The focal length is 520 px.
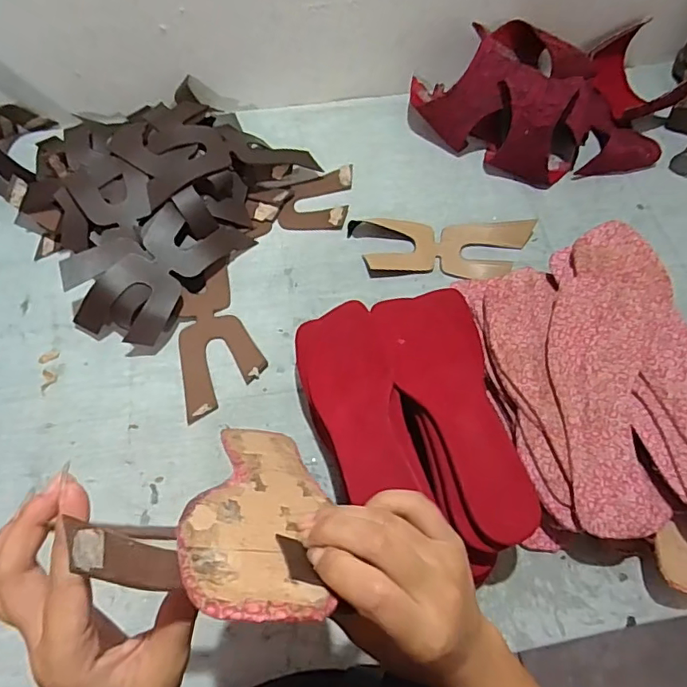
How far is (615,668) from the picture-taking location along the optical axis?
1.097 meters

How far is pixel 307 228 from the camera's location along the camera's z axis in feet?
2.064

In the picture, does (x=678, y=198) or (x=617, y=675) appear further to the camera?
(x=617, y=675)

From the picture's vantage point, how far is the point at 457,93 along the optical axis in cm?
64.2

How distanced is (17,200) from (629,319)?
65.2 centimetres

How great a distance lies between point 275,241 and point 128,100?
272mm

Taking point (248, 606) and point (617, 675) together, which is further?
point (617, 675)

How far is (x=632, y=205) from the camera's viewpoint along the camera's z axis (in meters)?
0.656

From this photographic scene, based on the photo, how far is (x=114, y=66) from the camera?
0.621m

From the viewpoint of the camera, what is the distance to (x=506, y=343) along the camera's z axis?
51.1 centimetres

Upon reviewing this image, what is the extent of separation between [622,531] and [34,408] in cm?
54.8

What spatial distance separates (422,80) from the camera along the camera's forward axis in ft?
2.321

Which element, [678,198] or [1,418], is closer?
[1,418]

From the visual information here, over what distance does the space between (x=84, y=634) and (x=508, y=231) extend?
564 mm

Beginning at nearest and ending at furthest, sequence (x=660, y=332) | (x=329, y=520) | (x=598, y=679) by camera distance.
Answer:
(x=329, y=520) < (x=660, y=332) < (x=598, y=679)

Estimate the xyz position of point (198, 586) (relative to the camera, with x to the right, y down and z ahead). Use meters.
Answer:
(-0.056, 0.095, 0.204)

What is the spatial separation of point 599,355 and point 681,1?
544 mm

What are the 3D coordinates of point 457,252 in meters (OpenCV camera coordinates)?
(0.135, -0.108, 0.618)

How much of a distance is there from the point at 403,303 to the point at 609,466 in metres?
0.232

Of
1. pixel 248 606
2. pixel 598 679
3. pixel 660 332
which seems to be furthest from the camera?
pixel 598 679

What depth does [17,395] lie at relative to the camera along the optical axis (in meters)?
0.524

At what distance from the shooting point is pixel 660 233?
2.069 feet

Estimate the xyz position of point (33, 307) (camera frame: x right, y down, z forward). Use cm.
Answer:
(-33.5, -3.9, 56.4)
